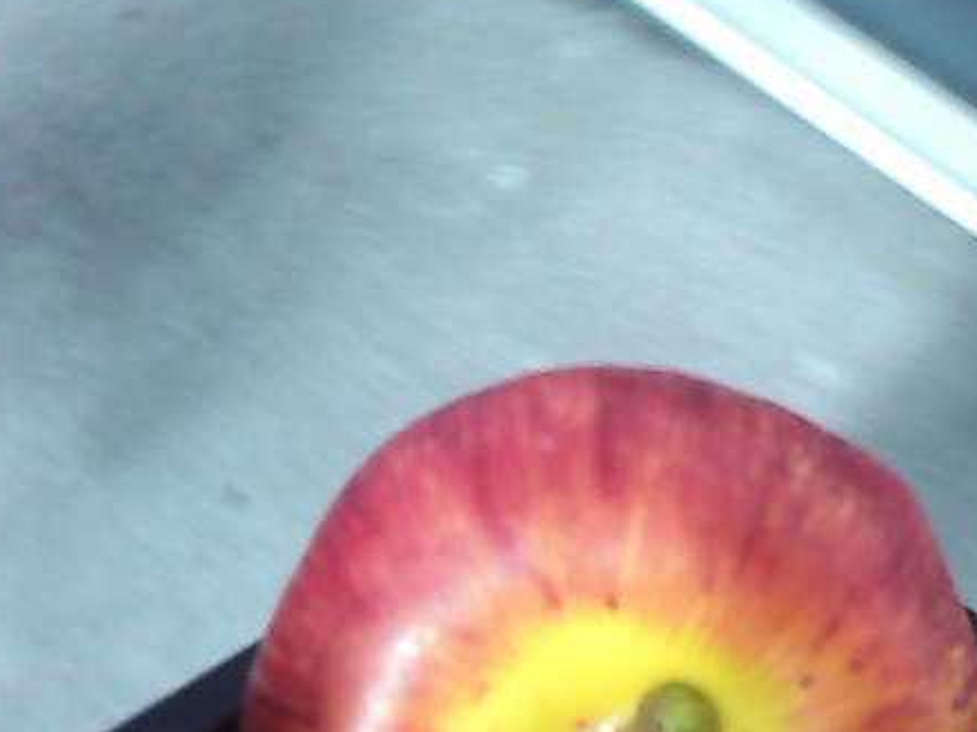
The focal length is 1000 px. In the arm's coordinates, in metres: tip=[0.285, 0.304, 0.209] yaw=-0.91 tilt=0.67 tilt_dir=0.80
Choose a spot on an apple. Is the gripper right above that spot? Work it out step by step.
Apple: at (624, 699)
Going straight down, the gripper lands at: (637, 634)
Gap right in the picture: about 0.003 m
Gap up in the picture: about -0.007 m
Picture right, in the arm's axes = (cos(yaw), sin(yaw)) = (cos(-0.91), sin(-0.91)) = (0.614, -0.790)
Picture up, in the arm's axes = (-sin(yaw), cos(yaw)) = (0.790, 0.614)
Move = gap right * picture right + gap up * picture up = 0.003 * (0.614, -0.790) + (-0.007) * (0.790, 0.614) = (-0.004, -0.007) m
Target = tip + move = (0.285, 0.304) + (-0.004, -0.007) = (0.281, 0.297) m
Distance to move = sqrt((-0.004)^2 + (-0.007)^2) = 0.008 m
Lined up (within 0.02 m)? 0.008 < 0.02, so yes
